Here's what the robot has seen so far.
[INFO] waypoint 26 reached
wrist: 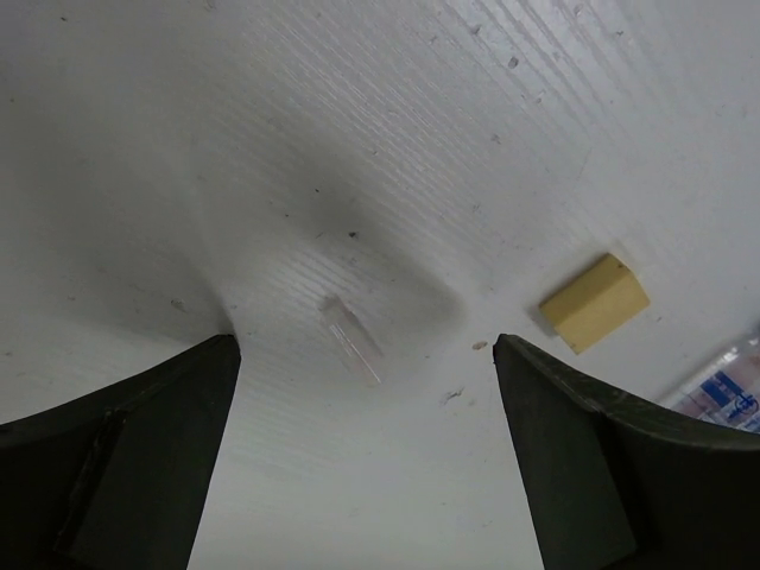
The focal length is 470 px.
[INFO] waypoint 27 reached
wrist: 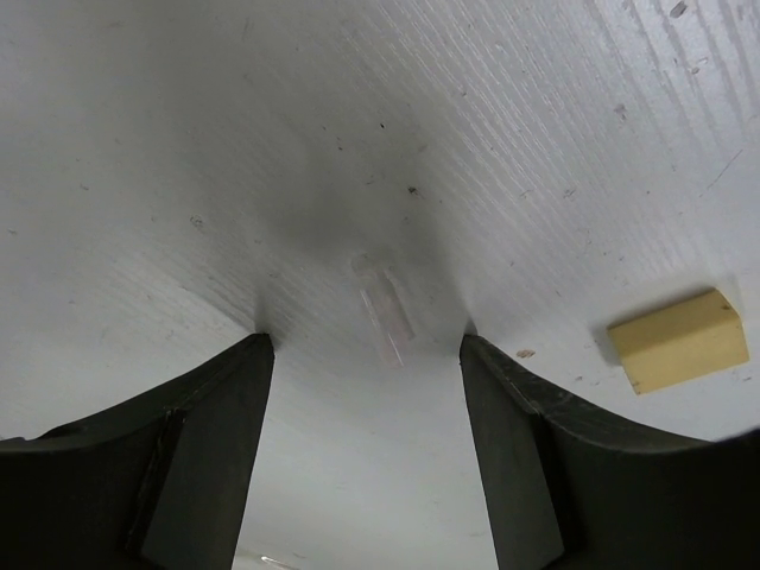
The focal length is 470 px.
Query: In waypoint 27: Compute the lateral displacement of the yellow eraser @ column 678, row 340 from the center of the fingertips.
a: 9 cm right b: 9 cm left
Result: a
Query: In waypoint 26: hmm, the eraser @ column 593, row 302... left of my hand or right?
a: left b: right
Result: b
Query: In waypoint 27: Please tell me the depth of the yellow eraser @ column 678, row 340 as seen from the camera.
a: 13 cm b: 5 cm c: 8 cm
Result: a
